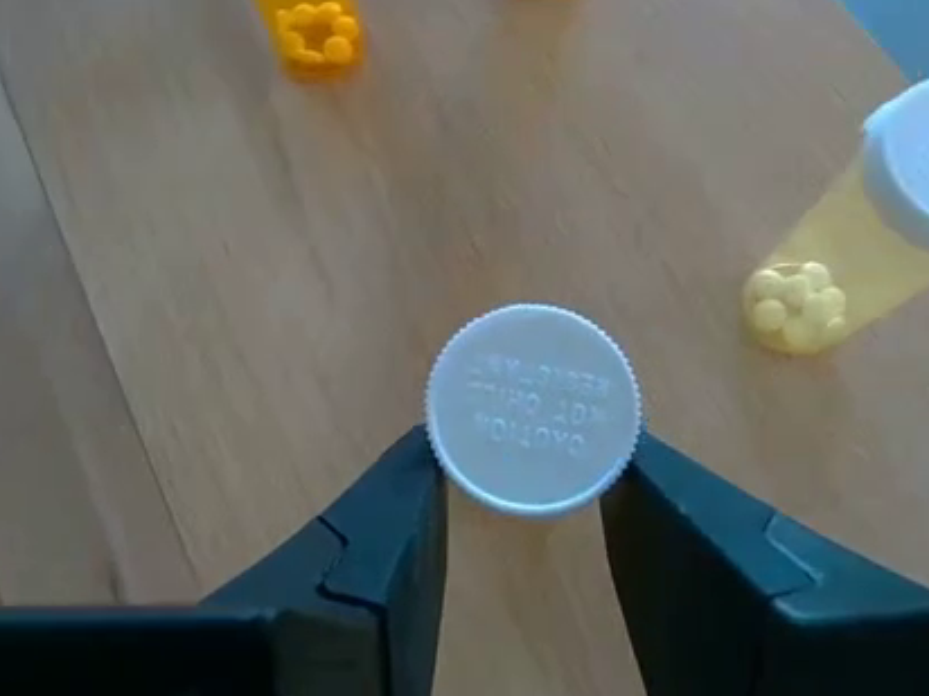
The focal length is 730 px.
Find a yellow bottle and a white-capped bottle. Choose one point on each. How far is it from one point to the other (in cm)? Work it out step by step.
Yellow bottle: at (912, 208), depth: about 9.8 cm
White-capped bottle: at (533, 408), depth: about 9.0 cm
Offset in the image plane: about 5.8 cm
Depth offset = 9.8 - 9.0 = 0.8 cm
Total distance = sqrt(offset in the image plane^2 + depth offset^2) = sqrt(5.8^2 + 0.8^2) = 5.9 cm
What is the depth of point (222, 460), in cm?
14.8
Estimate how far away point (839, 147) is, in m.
0.169
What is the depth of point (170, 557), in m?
0.279
